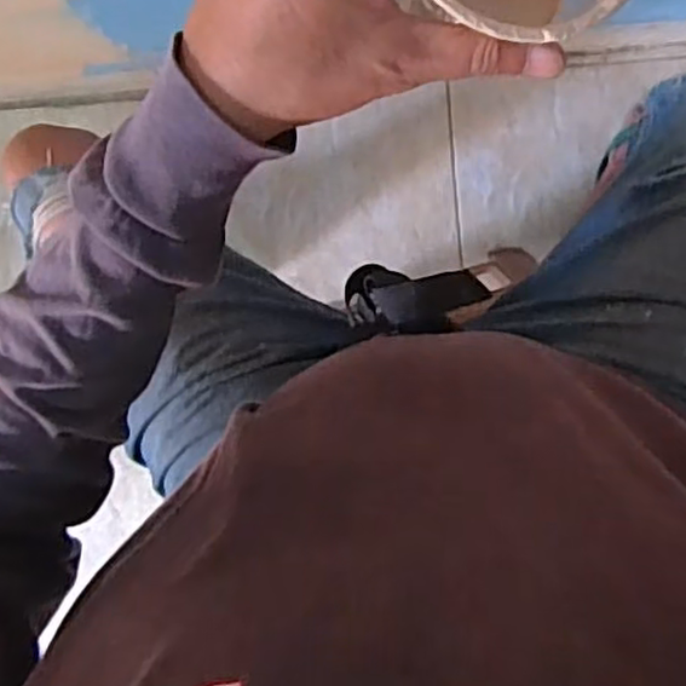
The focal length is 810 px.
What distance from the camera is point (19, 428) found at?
13.64 inches

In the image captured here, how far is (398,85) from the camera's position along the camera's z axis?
281 millimetres

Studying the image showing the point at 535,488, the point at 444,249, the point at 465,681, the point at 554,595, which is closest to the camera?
the point at 465,681

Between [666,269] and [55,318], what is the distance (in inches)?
17.18

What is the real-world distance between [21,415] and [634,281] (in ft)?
1.408

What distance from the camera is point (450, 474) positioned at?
33.6cm

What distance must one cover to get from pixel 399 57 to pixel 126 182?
0.367ft

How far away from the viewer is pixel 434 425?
0.373m

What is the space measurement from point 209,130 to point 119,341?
108mm

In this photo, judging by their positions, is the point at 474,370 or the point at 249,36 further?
the point at 474,370

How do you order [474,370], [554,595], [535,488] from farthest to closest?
[474,370] → [535,488] → [554,595]

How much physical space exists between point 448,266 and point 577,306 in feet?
1.736

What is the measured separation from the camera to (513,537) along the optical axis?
0.296 m

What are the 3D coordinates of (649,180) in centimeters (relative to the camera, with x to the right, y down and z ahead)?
(22.6, -12.1, 59.3)

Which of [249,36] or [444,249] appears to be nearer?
[249,36]

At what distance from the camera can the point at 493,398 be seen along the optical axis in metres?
0.390

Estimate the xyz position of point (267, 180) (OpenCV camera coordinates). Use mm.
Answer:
(-106, -231, 1126)

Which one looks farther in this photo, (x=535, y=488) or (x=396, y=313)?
(x=396, y=313)

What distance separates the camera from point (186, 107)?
28.2 centimetres

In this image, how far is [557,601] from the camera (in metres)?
0.267

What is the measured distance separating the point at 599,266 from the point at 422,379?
25.4 centimetres

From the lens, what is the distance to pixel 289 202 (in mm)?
1134

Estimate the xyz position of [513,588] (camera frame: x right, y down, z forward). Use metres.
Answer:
(0.053, 0.073, 0.274)
